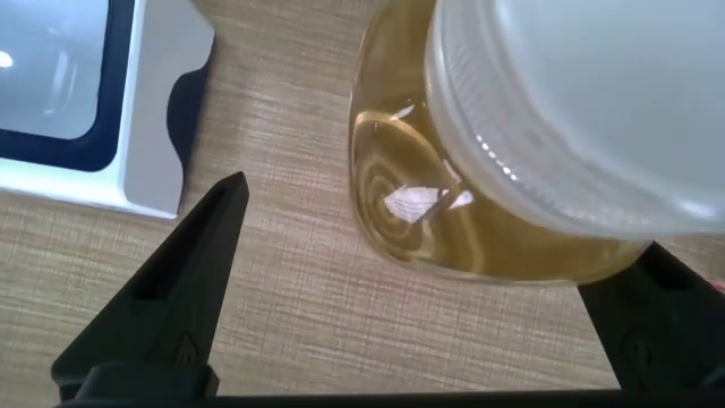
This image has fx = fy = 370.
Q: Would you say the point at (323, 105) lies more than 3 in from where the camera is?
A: Yes
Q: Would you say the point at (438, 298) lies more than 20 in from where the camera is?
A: No
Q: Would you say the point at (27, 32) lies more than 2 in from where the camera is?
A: Yes
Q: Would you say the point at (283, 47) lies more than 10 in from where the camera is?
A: No
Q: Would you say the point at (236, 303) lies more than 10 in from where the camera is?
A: No
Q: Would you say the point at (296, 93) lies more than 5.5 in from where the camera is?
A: Yes
